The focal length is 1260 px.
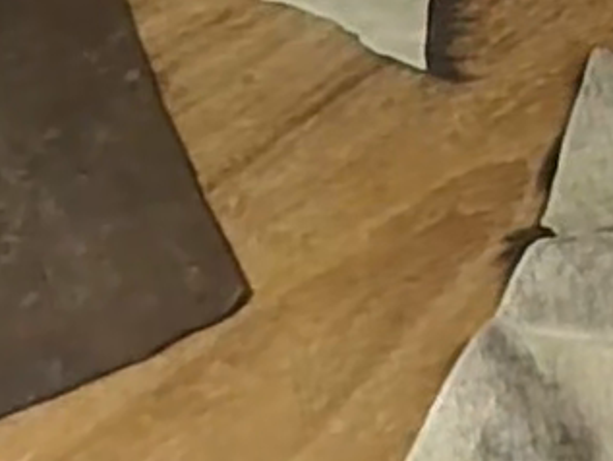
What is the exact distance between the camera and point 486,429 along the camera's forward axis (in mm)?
389

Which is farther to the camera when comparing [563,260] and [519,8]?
[519,8]

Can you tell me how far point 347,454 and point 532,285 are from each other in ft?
0.286

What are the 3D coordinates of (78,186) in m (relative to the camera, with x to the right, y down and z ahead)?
(-0.085, -0.016, 0.473)

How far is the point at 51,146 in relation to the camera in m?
0.484

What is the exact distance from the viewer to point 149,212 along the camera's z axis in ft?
1.527

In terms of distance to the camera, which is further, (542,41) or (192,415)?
(542,41)

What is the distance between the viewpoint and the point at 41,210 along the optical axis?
46.7 centimetres

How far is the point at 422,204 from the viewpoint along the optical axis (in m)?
0.466

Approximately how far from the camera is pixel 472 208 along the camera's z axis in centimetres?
46.4

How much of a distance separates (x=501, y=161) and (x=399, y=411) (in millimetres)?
111

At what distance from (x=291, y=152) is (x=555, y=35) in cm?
12.2

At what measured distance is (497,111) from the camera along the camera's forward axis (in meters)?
0.489

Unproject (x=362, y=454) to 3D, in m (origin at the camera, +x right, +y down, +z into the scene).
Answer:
(0.018, 0.072, 0.410)

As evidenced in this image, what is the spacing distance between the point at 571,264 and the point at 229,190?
0.130 m

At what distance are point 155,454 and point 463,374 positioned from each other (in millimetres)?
103

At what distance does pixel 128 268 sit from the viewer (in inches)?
17.74

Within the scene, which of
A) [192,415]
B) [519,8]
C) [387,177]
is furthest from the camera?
[519,8]

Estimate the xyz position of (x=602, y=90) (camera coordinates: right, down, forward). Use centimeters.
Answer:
(11.4, -5.4, 48.1)

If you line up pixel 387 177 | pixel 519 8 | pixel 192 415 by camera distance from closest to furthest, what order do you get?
pixel 192 415 → pixel 387 177 → pixel 519 8

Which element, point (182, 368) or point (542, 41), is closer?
point (182, 368)

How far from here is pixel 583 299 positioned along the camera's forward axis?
1.412 ft

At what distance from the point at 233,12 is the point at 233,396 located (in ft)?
0.591
